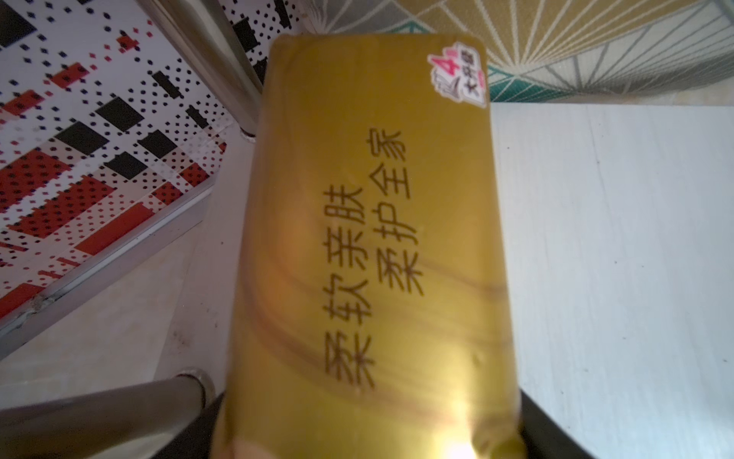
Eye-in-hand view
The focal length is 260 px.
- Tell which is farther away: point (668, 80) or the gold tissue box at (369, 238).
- Point (668, 80)
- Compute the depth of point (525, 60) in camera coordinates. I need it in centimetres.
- 13.8 cm
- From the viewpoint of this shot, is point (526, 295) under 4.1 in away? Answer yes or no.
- No
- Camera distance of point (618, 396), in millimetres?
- 115 mm
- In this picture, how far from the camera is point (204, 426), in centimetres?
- 6.7 cm
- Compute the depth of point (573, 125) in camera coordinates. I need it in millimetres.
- 161 mm
